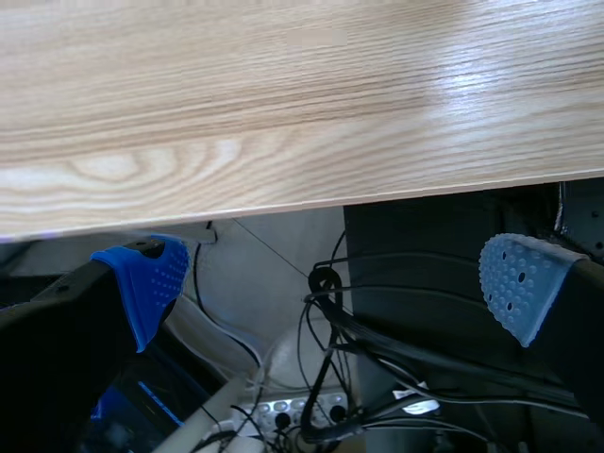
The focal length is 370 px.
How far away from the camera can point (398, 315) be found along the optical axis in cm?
38.2

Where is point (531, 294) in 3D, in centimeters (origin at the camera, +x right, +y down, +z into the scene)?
(5.4, 1.4, 8.8)

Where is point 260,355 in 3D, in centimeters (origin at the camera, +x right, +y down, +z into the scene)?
(-11.3, 31.4, 96.2)

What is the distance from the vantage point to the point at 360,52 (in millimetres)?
166

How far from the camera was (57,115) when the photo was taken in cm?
18.5

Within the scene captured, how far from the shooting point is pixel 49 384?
6.5cm

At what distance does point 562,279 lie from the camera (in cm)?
7.9

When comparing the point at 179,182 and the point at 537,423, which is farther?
the point at 537,423

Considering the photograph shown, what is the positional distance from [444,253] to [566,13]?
0.825 ft

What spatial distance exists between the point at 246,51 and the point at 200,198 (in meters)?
0.073

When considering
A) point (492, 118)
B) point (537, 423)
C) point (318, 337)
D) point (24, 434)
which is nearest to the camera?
point (24, 434)

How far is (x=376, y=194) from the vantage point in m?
0.161

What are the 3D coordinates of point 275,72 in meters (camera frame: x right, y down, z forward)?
(-0.014, -0.075, 0.171)

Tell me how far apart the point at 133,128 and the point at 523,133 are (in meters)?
0.177

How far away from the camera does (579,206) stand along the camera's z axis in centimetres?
35.0

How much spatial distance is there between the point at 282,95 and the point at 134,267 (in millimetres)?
114

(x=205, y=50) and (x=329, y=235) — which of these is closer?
(x=205, y=50)

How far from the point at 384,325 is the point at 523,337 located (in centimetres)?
30.0

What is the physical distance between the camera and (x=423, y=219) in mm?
386

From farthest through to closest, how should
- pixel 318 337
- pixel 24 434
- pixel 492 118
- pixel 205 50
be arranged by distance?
pixel 318 337, pixel 205 50, pixel 492 118, pixel 24 434

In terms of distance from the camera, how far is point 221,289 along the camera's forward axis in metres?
0.980

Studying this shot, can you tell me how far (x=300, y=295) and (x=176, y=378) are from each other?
35.0cm

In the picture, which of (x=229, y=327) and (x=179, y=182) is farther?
(x=229, y=327)
